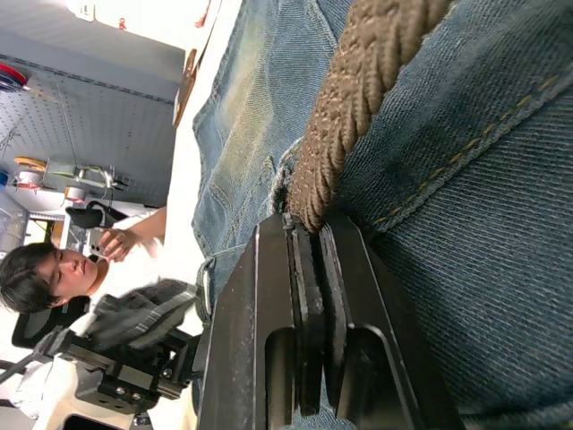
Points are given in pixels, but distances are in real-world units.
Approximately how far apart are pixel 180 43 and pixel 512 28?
706 mm

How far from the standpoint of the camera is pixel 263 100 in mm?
228

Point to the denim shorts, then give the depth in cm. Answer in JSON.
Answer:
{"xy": [500, 223], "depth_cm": 7.0}

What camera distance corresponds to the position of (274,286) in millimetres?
63

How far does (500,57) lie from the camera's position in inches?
2.81

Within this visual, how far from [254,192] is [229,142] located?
9.6 cm

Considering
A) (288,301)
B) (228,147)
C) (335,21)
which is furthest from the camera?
(228,147)

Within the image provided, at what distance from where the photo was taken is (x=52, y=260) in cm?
93.6

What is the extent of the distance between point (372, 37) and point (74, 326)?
21.3 cm

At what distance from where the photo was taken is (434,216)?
0.083 metres

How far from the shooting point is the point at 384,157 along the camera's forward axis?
3.73 inches

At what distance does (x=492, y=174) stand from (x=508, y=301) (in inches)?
1.02

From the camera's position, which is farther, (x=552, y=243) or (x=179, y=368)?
(x=179, y=368)

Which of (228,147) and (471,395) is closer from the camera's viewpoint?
(471,395)

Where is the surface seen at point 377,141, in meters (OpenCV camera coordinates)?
(0.026, -0.019, 0.097)

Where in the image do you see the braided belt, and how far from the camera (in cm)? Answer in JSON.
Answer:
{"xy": [359, 98], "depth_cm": 6.7}

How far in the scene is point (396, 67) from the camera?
2.45 inches

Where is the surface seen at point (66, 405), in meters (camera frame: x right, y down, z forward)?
(-0.116, 0.104, 0.186)

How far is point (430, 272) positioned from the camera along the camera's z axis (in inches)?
3.22

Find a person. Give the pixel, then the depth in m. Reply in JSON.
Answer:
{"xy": [55, 270], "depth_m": 0.934}
